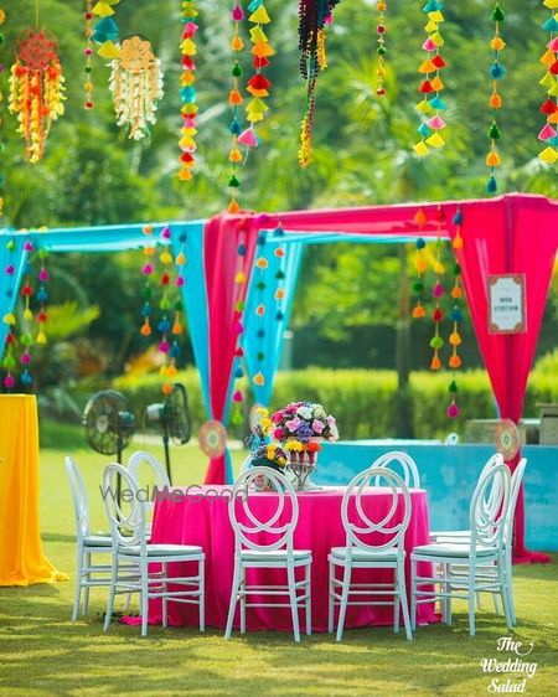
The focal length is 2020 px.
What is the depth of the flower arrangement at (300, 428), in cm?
1022.7
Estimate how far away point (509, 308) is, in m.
12.995
